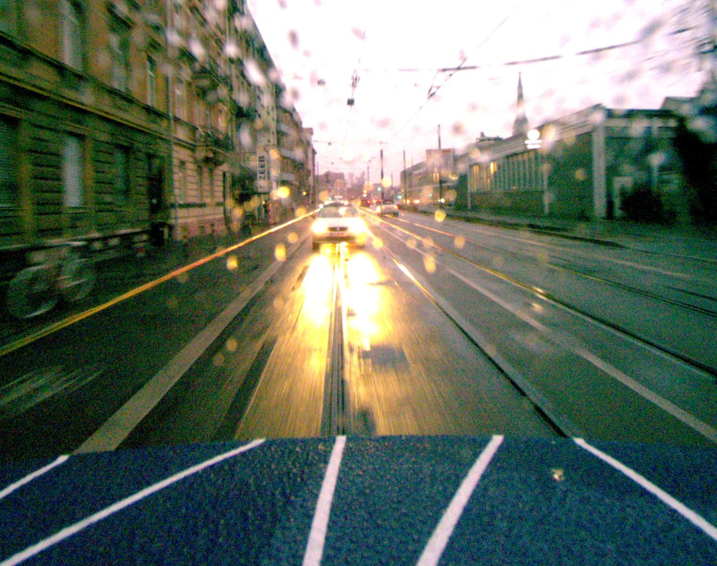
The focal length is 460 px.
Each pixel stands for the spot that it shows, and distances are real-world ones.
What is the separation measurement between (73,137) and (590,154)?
23.8 metres

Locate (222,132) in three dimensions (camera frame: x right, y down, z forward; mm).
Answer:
(-8091, -8870, 26068)

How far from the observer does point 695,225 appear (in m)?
17.9

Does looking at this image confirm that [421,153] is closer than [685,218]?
No

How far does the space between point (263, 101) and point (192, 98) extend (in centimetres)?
1916

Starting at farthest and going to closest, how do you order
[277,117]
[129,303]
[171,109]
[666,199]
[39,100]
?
1. [277,117]
2. [666,199]
3. [171,109]
4. [39,100]
5. [129,303]

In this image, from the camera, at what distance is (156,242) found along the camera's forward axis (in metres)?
16.3

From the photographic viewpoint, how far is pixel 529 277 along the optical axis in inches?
361

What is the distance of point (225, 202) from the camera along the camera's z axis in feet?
86.3

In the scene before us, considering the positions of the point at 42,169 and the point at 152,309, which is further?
the point at 42,169

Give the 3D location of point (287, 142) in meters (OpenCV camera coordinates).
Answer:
(-9.21, -18.06, 57.33)

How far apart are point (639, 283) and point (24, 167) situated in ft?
40.6

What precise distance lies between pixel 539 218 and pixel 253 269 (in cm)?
1964

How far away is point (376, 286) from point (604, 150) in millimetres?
19794

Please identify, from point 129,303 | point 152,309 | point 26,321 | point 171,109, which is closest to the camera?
point 26,321

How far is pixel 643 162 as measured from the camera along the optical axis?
2396cm

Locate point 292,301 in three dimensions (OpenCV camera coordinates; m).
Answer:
(-1.12, 0.28, 7.93)

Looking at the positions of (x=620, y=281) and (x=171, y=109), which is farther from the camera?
(x=171, y=109)

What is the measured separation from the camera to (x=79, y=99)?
1119 cm

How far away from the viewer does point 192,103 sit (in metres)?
20.1

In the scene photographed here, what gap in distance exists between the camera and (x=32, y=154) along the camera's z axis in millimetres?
9637

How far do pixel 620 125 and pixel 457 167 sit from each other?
2908cm

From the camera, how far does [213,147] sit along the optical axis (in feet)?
77.9
